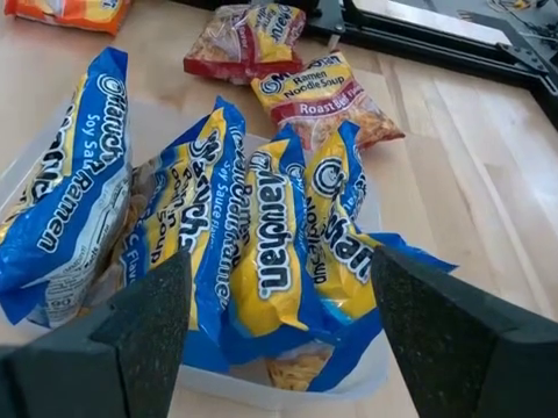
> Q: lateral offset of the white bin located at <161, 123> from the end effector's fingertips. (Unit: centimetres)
Left by 8.1 cm
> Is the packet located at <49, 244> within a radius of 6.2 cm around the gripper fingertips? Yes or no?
No
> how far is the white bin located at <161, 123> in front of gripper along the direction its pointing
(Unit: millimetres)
Approx. 249 mm
